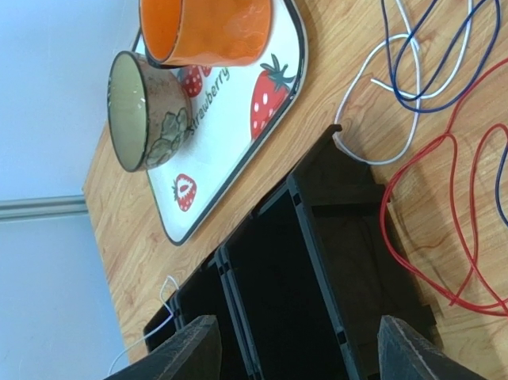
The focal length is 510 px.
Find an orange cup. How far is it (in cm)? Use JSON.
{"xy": [205, 18], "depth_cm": 39.6}
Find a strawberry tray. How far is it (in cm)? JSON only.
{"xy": [240, 95], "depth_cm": 49.2}
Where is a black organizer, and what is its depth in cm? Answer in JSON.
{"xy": [300, 281], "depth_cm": 42.9}
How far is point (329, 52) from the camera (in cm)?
38.8
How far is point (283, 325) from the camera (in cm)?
40.4
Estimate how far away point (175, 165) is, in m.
0.63
